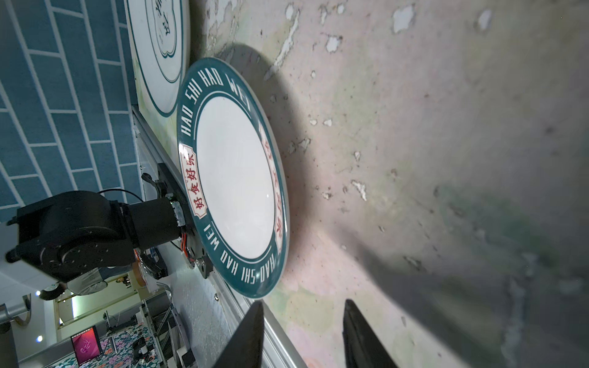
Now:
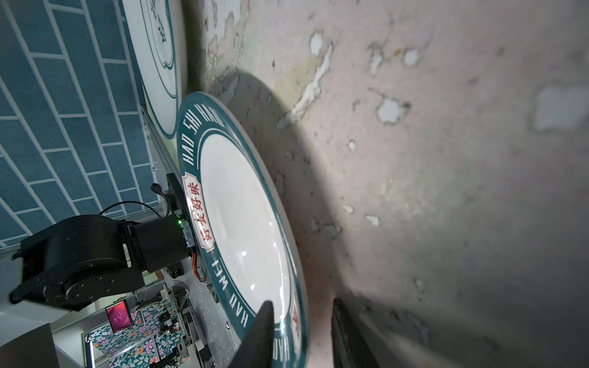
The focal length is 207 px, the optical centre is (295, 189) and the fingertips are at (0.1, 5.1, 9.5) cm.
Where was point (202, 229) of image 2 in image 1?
[195, 198]
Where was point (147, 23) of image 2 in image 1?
[150, 21]
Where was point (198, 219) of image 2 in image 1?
[191, 189]
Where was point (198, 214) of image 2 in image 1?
[192, 184]
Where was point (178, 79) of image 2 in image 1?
[183, 60]
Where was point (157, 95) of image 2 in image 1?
[155, 83]
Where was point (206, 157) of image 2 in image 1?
[203, 124]
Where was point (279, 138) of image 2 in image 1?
[266, 87]
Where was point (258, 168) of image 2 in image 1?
[257, 108]
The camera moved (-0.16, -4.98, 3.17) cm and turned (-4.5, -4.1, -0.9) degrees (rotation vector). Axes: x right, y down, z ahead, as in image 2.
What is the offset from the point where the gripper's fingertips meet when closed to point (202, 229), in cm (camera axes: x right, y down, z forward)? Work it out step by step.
In image 1: (195, 198)
Lens distortion: small
Corrected for the turn = (195, 198) rotated by (4.5, 4.1, 0.9) degrees = (213, 180)
Shift in y = 180 - 229 = -49 px
Pixels from centre = 180 - 189 = -9 px
Depth = (focal length * move down - pixels from centre * move ahead) / shift = (207 * (-4.98) - (-9) * 3.17) / (-49) = (-1030.86 - (-28.53)) / (-49) = -1002.33 / (-49) = 20.5 cm
Right of the camera: about -9.2 cm
Down from the camera: about 3.7 cm
Offset = (right, down, depth) - fingertips = (-9.2, 3.7, 20.5) - (0.1, 5.1, 9.5) = (-9.3, -1.4, 11.0) cm
Is that point where the fingertips would close? no
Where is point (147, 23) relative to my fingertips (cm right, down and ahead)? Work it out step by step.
In image 1: (150, 21)
Lens distortion: small, but non-square pixels can throw off triangulation
Depth: about 19.8 cm
Right of the camera: about -14.3 cm
Down from the camera: about -14.8 cm
Offset = (right, down, depth) - fingertips = (-14.3, -14.8, 19.8) - (0.1, 5.1, 9.5) = (-14.4, -19.9, 10.3) cm
Is that point where the fingertips would close? no
